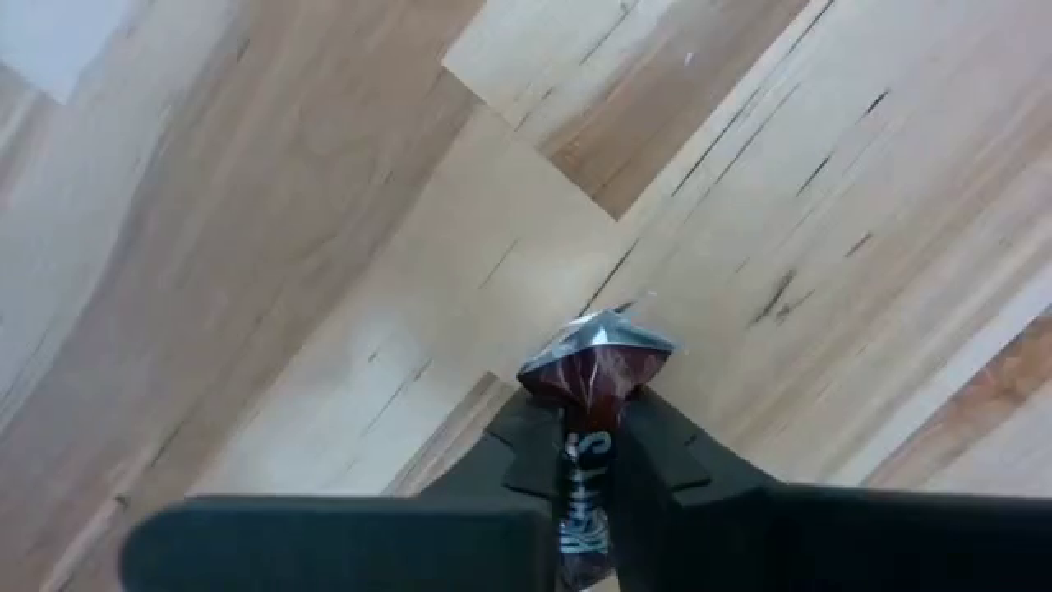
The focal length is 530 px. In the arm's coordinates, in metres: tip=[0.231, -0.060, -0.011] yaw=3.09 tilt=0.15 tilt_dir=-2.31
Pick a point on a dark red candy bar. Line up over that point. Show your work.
Dark red candy bar: at (594, 370)
Going straight down, the gripper lands at: (574, 383)
Error right in the image ≈ 0.000 m
Error up in the image ≈ 0.010 m
Image right, in the arm's axes = (cos(yaw), sin(yaw)) = (cos(3.09), sin(3.09)) = (-0.999, 0.052)
Image up, in the arm's axes = (-sin(yaw), cos(yaw)) = (-0.052, -0.999)
Move = error right · image right + error up · image up = 0.000 · (-0.999, 0.052) + 0.010 · (-0.052, -0.999) = (-0.001, -0.010) m
Goal = tip + move = (0.231, -0.060) + (-0.001, -0.010) = (0.230, -0.070) m
Distance to move = √((-0.001)² + (-0.010)²) = 0.010 m
Already lined up (within 0.02 m)? 0.010 < 0.02, so yes
